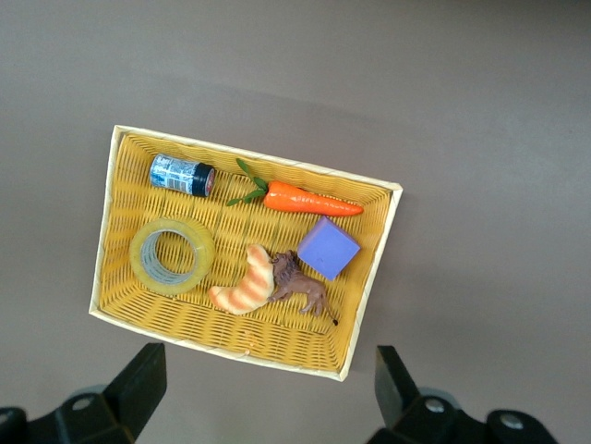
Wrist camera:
In physical terms, which is narrower: the yellow basket at <275, 337> or the tape at <161, 279>?
=> The tape.
Reply with right or left: which side of the striped croissant at <238, 300> is the purple block at <327, 249> on in the image?
=> Right.
The purple block at <327, 249> doesn't move. Which way, right or left, does the tape at <161, 279> need to travel in the image to reach it?
=> Right.
